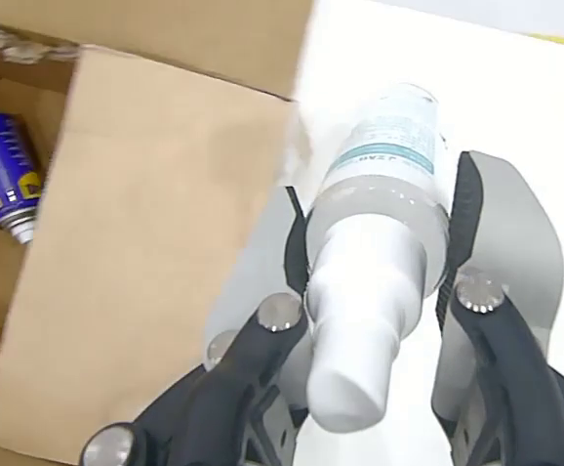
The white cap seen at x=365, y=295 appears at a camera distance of 3.8 in.
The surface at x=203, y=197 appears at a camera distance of 11.8 in.
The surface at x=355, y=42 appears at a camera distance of 17.3 in.
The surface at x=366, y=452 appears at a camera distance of 17.3 in.
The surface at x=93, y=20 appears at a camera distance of 12.2 in.
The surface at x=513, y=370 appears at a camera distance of 2.9 in.
